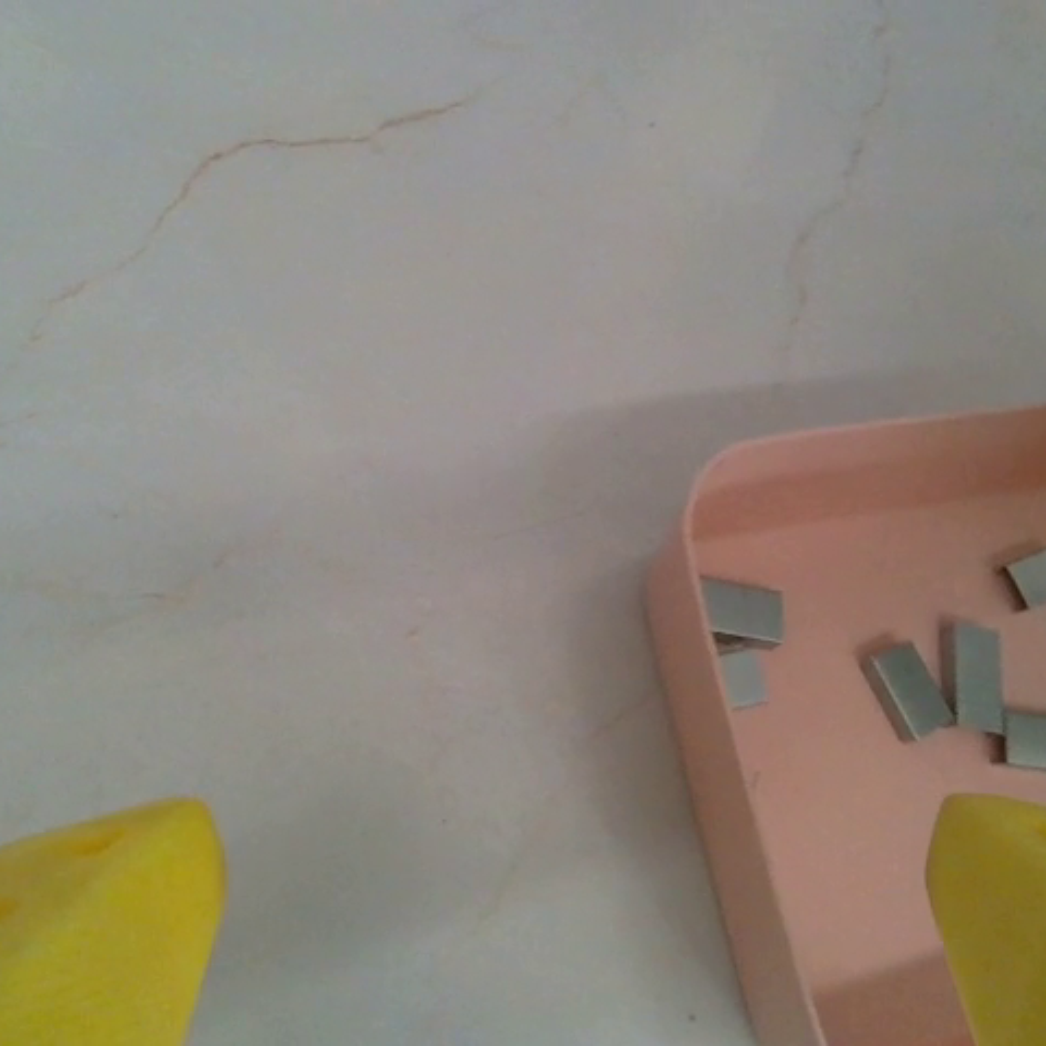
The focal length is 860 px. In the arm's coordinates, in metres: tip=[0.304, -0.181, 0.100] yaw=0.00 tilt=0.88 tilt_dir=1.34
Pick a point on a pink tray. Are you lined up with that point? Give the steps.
Pink tray: at (881, 528)
Where the gripper would land if lowered straight down: (464, 858)
Offset right in the picture ~ 0.102 m
Offset up in the picture ~ 0.077 m
Picture right, in the arm's axes = (cos(yaw), sin(yaw)) = (cos(0.00), sin(0.00)) = (1.000, 0.000)
Picture up, in the arm's axes = (-sin(yaw), cos(yaw)) = (0.000, 1.000)
Move = offset right * picture right + offset up * picture up = 0.102 * (1.000, 0.000) + 0.077 * (0.000, 1.000) = (0.102, 0.077) m
Goal = tip + move = (0.304, -0.181) + (0.102, 0.077) = (0.406, -0.104) m
Distance to move = sqrt(0.102**2 + 0.077**2) = 0.128 m
Lined up (within 0.02 m)? 0.128 >= 0.02, so no
